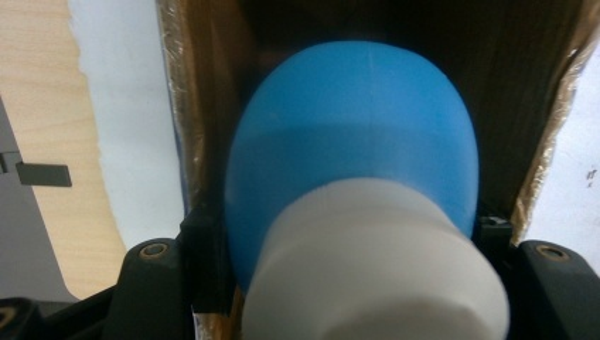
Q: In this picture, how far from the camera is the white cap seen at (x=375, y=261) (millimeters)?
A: 55 millimeters
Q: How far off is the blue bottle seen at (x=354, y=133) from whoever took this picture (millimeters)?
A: 79 millimeters
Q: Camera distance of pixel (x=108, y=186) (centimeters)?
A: 27.5 centimeters
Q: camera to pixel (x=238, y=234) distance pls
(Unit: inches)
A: 3.6 inches
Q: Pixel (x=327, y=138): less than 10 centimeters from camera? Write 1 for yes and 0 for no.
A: 1
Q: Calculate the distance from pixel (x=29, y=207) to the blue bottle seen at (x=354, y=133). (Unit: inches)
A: 13.9 inches
